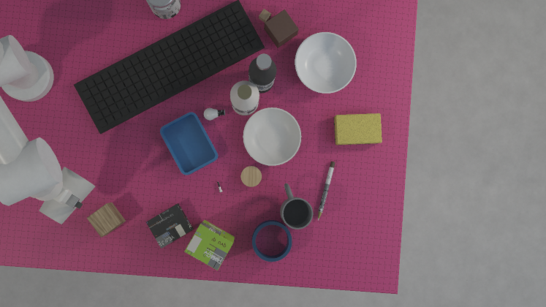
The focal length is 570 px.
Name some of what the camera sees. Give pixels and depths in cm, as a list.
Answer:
- bottle (244,97): 119.3 cm
- pen (326,188): 134.9 cm
- box (210,244): 121.5 cm
- block (281,28): 131.4 cm

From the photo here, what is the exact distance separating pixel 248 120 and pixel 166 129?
196 mm

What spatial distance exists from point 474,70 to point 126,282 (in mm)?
1567

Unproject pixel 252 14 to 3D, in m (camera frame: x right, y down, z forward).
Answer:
(-0.049, -0.334, 1.370)

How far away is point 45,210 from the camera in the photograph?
1177mm

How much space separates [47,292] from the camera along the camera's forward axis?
2.13m

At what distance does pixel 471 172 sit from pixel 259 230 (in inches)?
48.31

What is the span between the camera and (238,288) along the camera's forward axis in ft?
7.10

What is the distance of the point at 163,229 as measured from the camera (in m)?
1.31

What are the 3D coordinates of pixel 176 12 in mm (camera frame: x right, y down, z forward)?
(-227, -331, 1346)

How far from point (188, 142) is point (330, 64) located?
1.258 ft

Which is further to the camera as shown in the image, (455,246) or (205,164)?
(455,246)

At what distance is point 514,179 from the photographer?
2228 mm

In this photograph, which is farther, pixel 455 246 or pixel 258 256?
pixel 455 246

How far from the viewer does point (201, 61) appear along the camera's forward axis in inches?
52.86

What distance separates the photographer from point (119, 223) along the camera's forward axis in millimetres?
1282

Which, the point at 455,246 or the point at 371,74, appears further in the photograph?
the point at 455,246

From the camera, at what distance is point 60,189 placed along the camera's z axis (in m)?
1.09
